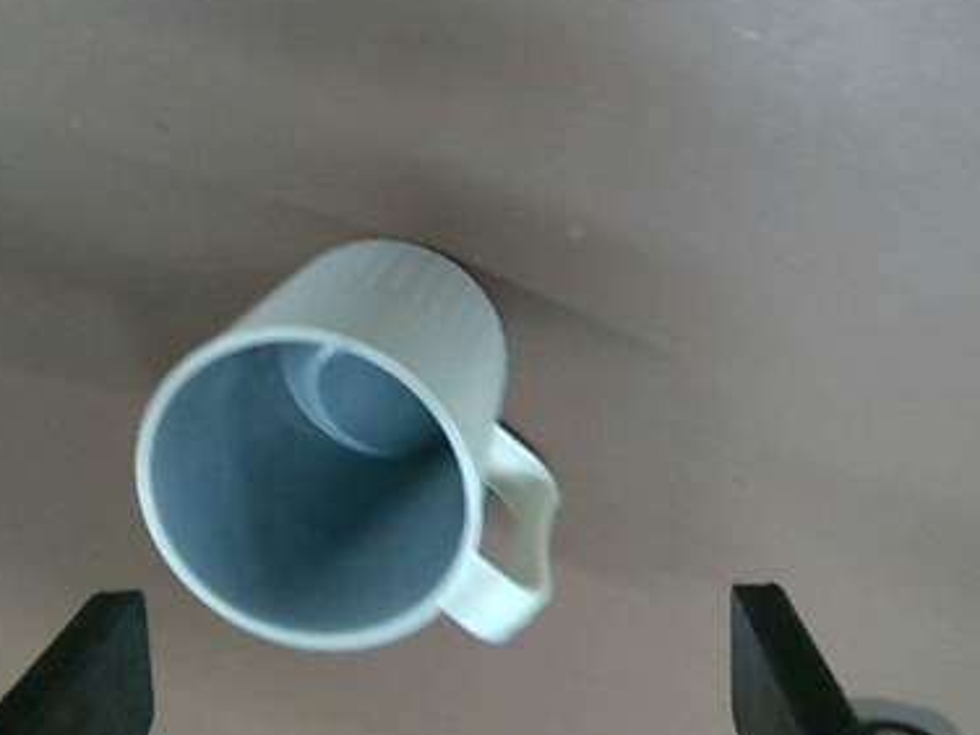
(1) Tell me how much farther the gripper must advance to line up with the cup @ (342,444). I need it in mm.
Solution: Around 161 millimeters to go.
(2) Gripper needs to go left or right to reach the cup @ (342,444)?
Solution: Hmm, left.
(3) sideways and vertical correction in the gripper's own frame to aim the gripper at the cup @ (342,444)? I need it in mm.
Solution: It's 42 millimeters left and 26 millimeters down in the gripper's frame.
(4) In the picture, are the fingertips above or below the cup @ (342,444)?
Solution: The fingertips appear below the cup @ (342,444) in the picture.
